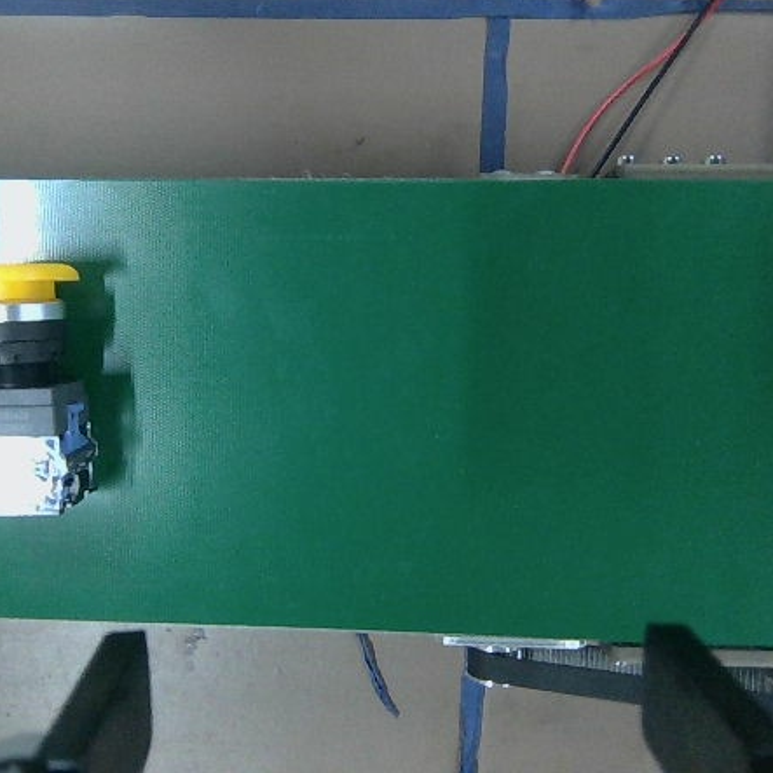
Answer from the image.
[request] left or right to line up w/ the yellow-capped button @ (0, 283)? Tell me briefly.
[reply] The yellow-capped button @ (0, 283) lies to the gripper's left.
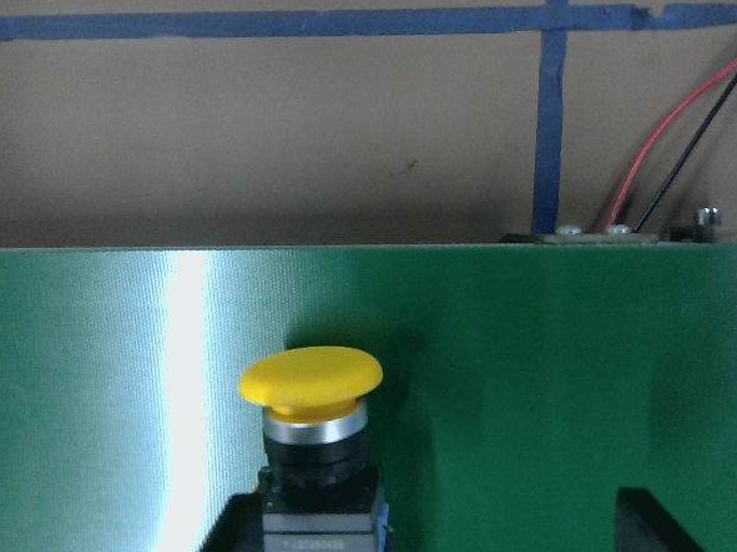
[request] left or right to line up w/ the yellow-capped button @ (306, 383)? Tell me briefly.
[reply] The yellow-capped button @ (306, 383) lies to the gripper's left.
